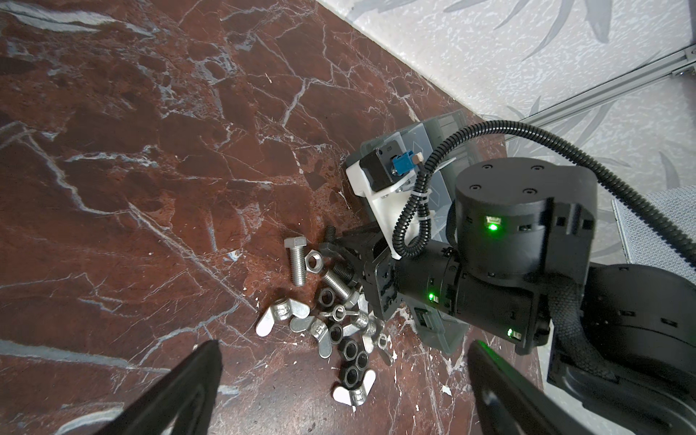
Prompt: How far back from the lens is the silver screw at [295, 243]?
(A) 0.169 m
(B) 0.258 m
(C) 0.111 m
(D) 0.073 m
Response: (B)

Prompt: Would lining up on the silver screw at [295, 243] mean heading right?
(A) Yes
(B) No
Response: (B)

